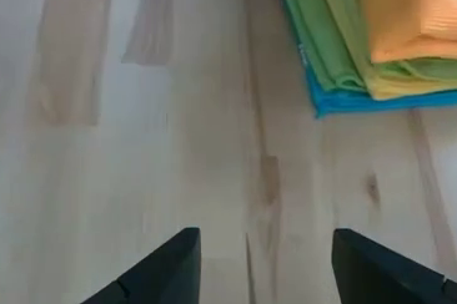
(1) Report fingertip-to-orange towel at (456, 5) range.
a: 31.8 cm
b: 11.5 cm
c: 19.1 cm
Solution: c
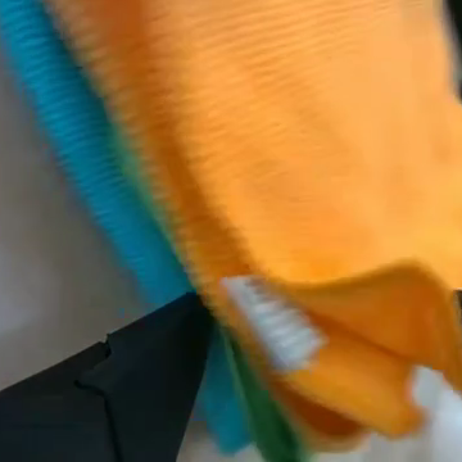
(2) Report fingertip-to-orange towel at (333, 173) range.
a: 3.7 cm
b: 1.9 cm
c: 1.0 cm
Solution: a
